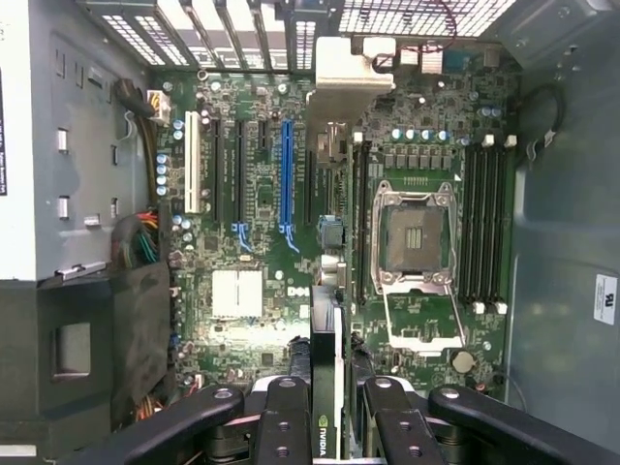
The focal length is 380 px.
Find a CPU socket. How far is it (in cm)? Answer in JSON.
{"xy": [414, 223], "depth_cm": 34.2}
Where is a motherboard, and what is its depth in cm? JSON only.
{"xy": [262, 212], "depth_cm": 33.9}
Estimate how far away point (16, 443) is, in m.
0.210
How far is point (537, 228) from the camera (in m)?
0.315
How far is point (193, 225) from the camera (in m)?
0.338
